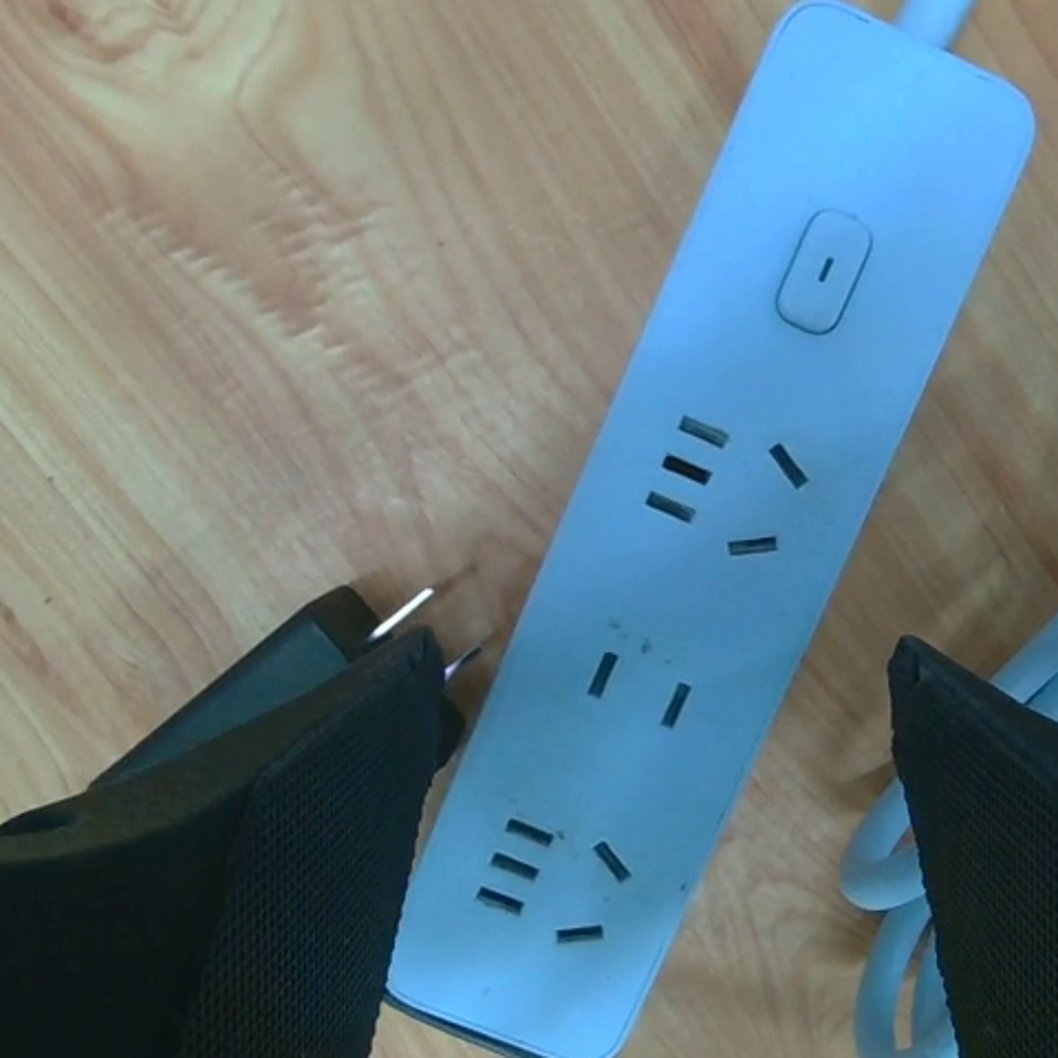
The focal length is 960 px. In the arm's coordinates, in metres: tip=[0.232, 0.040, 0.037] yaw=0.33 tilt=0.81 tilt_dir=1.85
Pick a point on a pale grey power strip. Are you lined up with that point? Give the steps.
Pale grey power strip: pixel (876, 148)
Going straight down, the gripper lands at: (658, 656)
Error right in the picture ≈ 0.032 m
Error up in the picture ≈ 0.078 m
Picture right, in the arm's axes = (cos(yaw), sin(yaw)) = (cos(0.33), sin(0.33)) = (0.946, 0.324)
Picture up, in the arm's axes = (-sin(yaw), cos(yaw)) = (-0.324, 0.946)
Move = error right × picture right + error up × picture up = 0.032 × (0.946, 0.324) + 0.078 × (-0.324, 0.946) = (0.005, 0.084) m
Target = tip + move = (0.232, 0.040) + (0.005, 0.084) = (0.237, 0.124) m
Length of the move = √(0.005² + 0.084²) = 0.084 m
Lined up (within 0.02 m)? 0.084 ≥ 0.02, so no
